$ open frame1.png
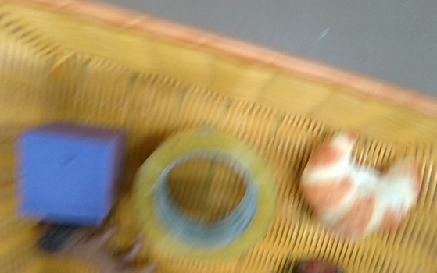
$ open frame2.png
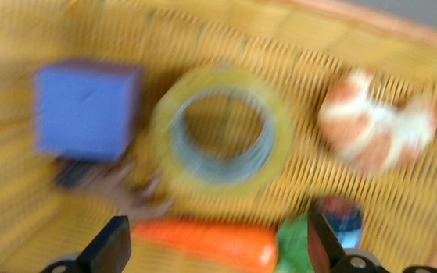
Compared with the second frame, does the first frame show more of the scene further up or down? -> up
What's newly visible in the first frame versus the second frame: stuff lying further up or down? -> up
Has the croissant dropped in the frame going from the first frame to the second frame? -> no
